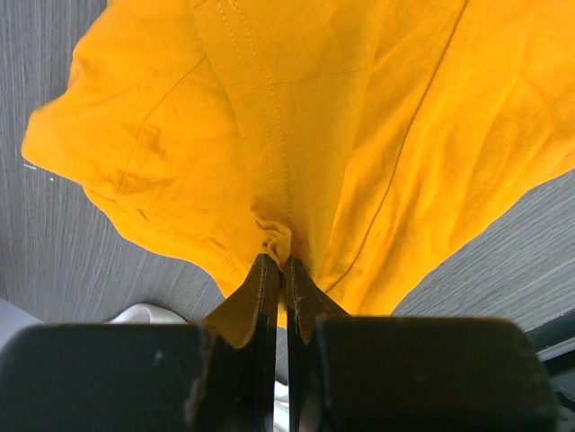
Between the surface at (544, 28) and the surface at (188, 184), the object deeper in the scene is the surface at (188, 184).
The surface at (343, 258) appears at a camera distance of 0.195 metres.
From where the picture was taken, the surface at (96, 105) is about 0.183 metres away.
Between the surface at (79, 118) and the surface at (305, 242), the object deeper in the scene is the surface at (79, 118).
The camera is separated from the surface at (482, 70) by 0.141 metres.
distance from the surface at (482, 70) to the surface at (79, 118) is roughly 0.195 metres
